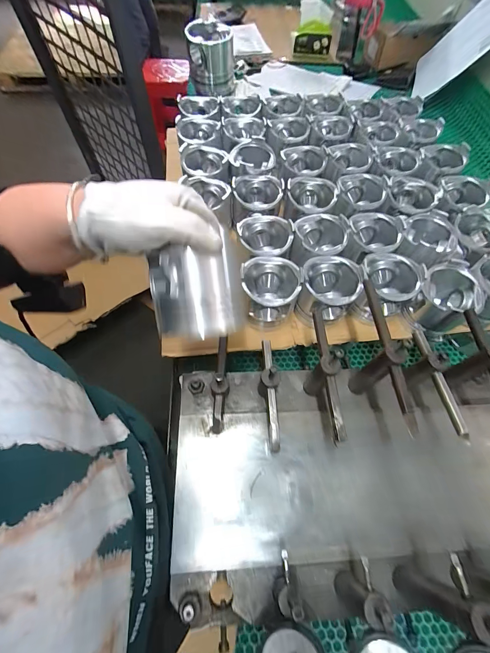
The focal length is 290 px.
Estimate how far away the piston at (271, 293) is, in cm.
42.2
